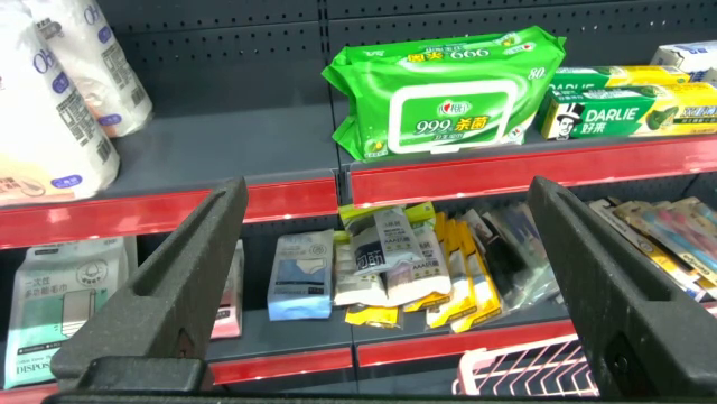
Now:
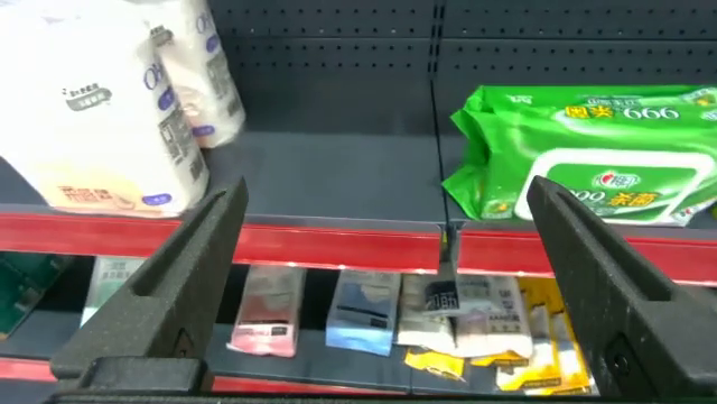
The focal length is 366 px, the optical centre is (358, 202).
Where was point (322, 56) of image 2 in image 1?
[222, 46]
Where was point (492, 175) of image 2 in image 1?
[361, 117]
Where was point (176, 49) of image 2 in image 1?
[67, 41]
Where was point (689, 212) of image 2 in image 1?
[518, 131]
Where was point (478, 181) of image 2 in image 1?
[358, 127]
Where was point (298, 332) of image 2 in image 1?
[241, 312]
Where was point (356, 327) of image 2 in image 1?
[296, 297]
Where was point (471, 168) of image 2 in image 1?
[351, 119]
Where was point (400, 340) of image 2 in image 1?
[338, 302]
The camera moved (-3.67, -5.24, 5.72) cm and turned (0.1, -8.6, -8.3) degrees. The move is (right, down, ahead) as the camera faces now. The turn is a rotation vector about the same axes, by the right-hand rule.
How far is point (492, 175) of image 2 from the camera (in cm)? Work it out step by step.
Match in image 1: (361, 117)
Lens distortion: small
Without the rotation = (361, 117) rotated by (-0.1, 8.6, 8.3) degrees = (429, 122)
Shift in x = 429 - 492 = -63 px
Pixels from centre = 429 - 358 = 71 px
Depth = (focal length * move right - pixels from centre * move ahead) / shift = (366 * (-3.67) - 71 * 5.72) / (-63) = (-1343.22 - 406.12) / (-63) = -1749.34 / (-63) = 27.8 cm
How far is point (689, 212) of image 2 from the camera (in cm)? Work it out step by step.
Match in image 1: (518, 131)
Lens distortion: small
Without the rotation = (518, 131) rotated by (-0.1, 8.6, 8.3) degrees = (598, 156)
Shift in x = 598 - 689 = -91 px
Pixels from centre = 598 - 358 = 240 px
Depth = (focal length * move right - pixels from centre * move ahead) / shift = (366 * (-3.67) - 240 * 5.72) / (-91) = (-1343.22 - 1372.8) / (-91) = -2716.02 / (-91) = 29.8 cm
